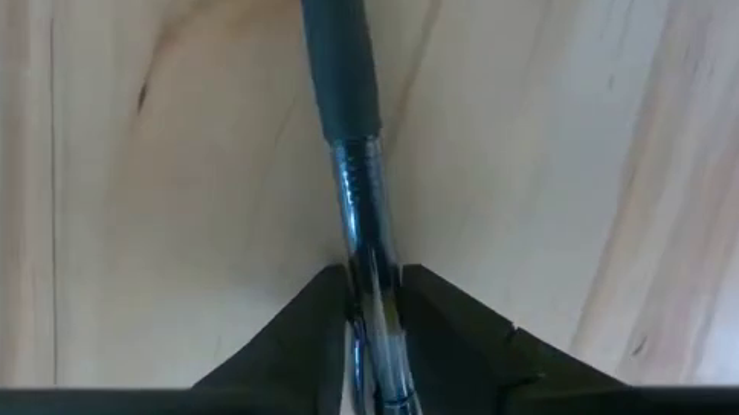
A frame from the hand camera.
Tell me which of the spot at <258, 26> and the spot at <506, 225> sits nearer to the lens.
Answer: spot at <258, 26>
quick check: the spot at <716, 341> or the spot at <164, 301> closer to cam?
Answer: spot at <164, 301>
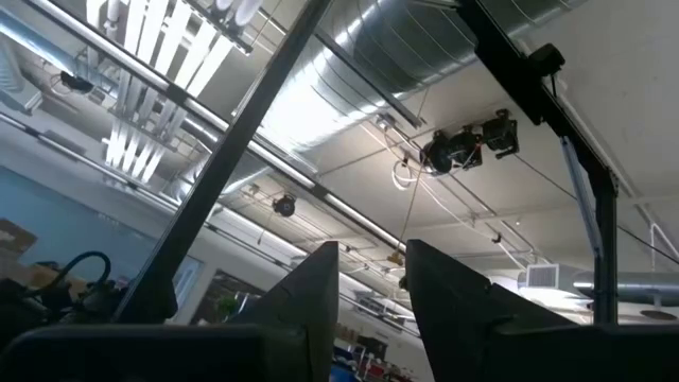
Tell me which of the spot at <487, 318> and the spot at <492, 179> sits nearer to the lens.
Answer: spot at <487, 318>
quick check: the spot at <67, 215> or the spot at <388, 142> closer to cam?
Answer: spot at <388, 142>
